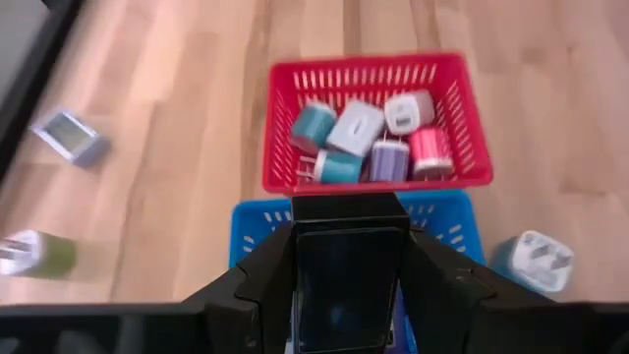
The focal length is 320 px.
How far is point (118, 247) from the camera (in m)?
0.262
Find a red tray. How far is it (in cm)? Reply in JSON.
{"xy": [366, 78], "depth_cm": 26.1}
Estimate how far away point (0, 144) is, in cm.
29.6
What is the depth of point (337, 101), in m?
0.277
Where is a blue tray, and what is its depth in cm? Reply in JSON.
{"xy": [439, 209], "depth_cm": 21.6}
